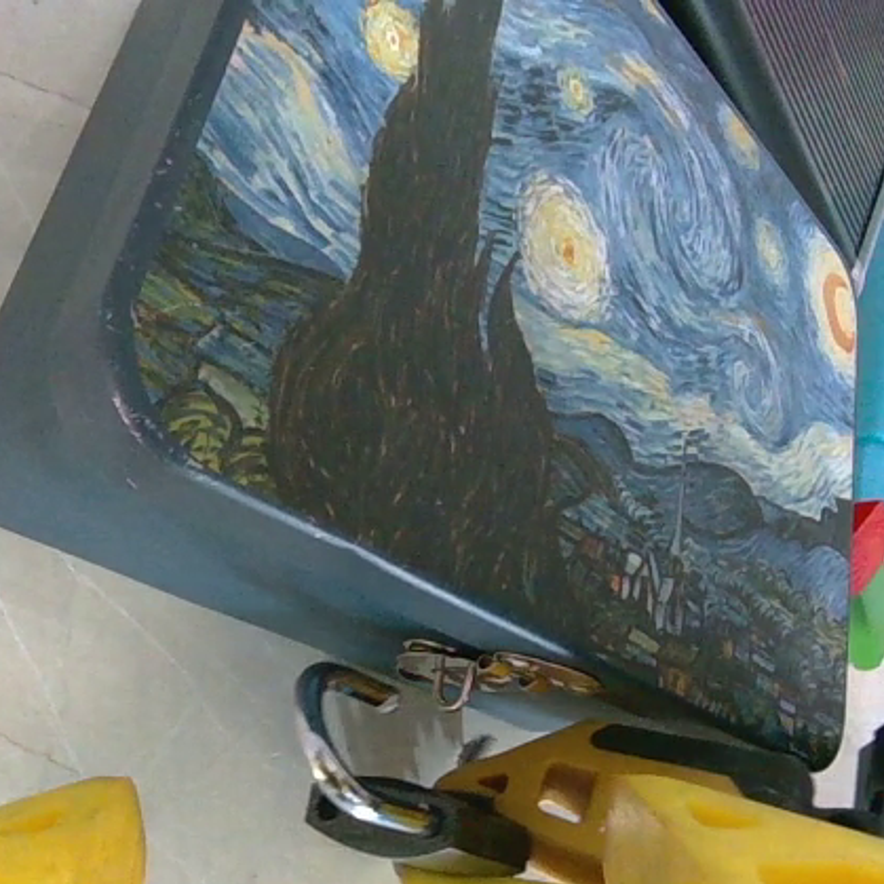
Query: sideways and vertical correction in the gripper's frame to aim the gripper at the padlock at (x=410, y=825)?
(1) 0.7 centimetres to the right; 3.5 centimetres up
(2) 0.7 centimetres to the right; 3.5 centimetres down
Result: 2
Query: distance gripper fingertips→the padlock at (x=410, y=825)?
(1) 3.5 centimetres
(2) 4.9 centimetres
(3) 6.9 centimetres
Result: 2
